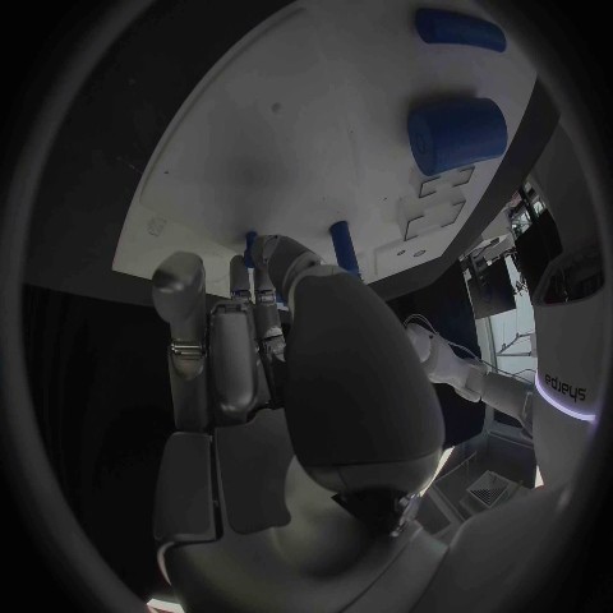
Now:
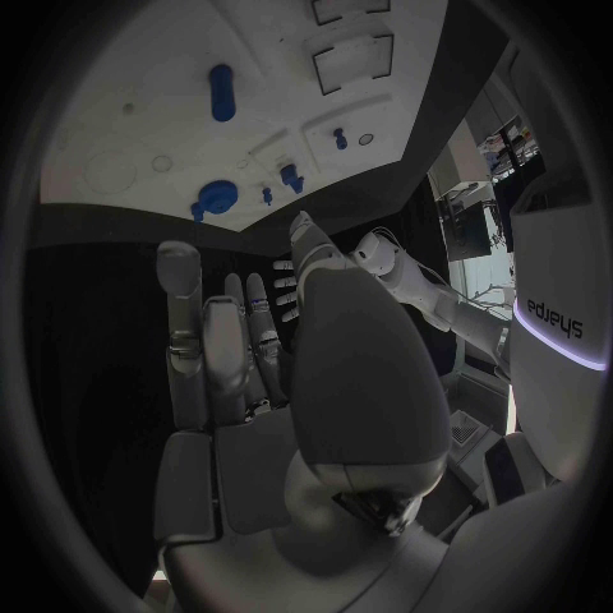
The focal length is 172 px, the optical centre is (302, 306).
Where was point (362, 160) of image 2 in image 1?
[410, 263]
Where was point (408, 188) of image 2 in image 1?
[441, 270]
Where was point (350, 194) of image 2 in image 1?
[393, 283]
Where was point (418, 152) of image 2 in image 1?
[455, 248]
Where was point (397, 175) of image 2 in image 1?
[435, 265]
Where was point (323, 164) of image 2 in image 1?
[381, 270]
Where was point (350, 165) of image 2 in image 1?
[400, 267]
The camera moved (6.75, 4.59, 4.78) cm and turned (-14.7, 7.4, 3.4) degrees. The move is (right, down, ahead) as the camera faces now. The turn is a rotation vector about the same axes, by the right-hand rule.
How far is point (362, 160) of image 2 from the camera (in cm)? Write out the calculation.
In image 1: (410, 263)
Lens distortion: too large to triangulate
Estimated depth ≈ 24.8 cm
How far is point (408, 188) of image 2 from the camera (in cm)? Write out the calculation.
In image 1: (441, 270)
Lens distortion: too large to triangulate
Estimated depth ≈ 41.3 cm
